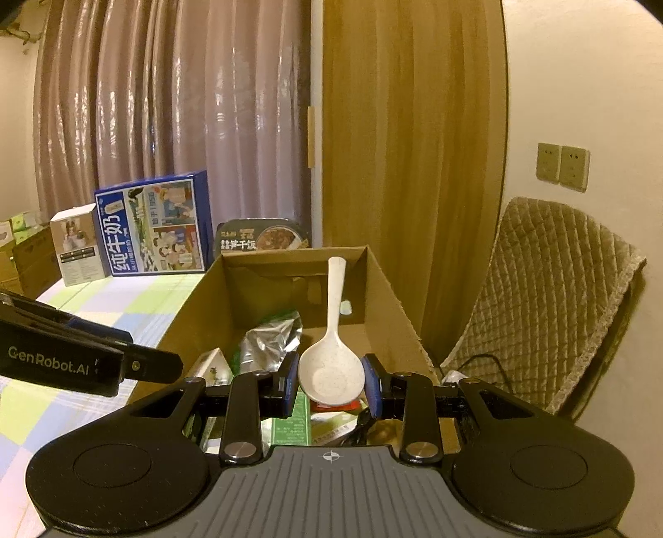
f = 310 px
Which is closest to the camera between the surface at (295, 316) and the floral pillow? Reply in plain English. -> I can't tell, because I don't see any floral pillow.
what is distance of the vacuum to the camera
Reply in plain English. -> I'd need a view that shows the vacuum, and this one doesn't.
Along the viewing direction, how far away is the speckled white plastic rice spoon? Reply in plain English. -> 14.4 centimeters or so.
